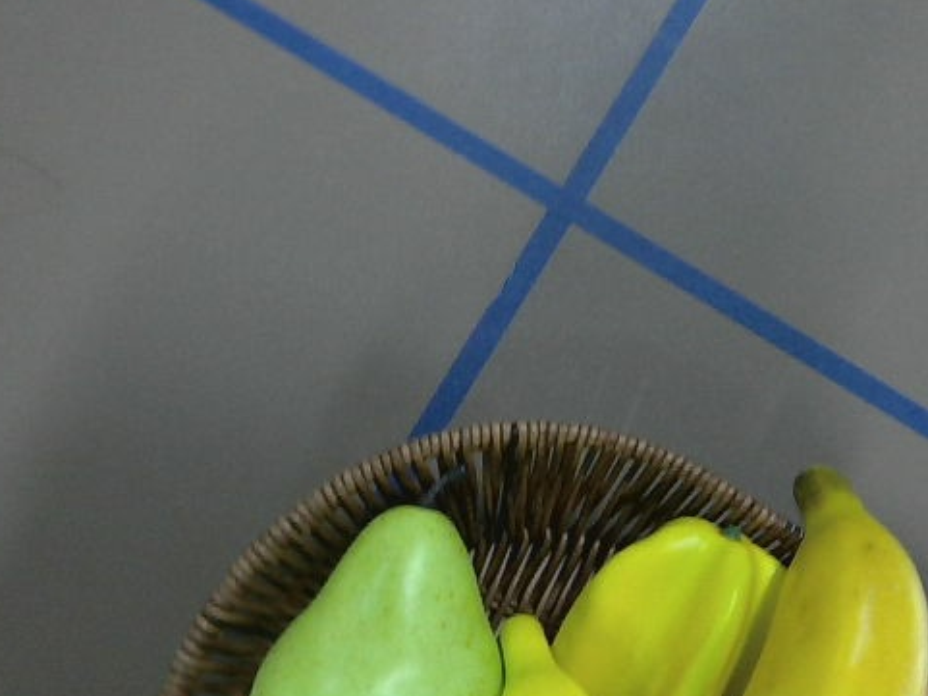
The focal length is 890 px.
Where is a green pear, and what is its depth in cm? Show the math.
Location: (381, 668)
Edges: (263, 661), (500, 661)
Size in the image = 500 − 263 = 237 px
Physical size ≈ 6.7 cm
Distance = focal length × physical size / size in the image = 890 × 6.7 / 237 = 25.2 cm
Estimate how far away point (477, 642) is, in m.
0.255
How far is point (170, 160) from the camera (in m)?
0.319
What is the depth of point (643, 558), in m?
0.265
